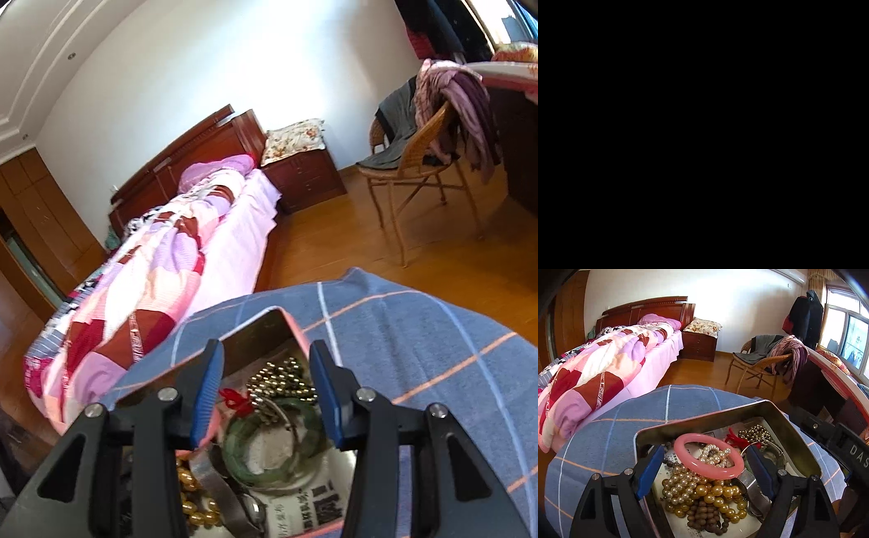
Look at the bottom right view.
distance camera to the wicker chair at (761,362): 82.2 cm.
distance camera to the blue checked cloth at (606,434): 15.0 cm.
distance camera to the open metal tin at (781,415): 16.4 cm.
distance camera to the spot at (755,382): 154.9 cm.
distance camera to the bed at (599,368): 44.5 cm.
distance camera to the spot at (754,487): 10.9 cm.
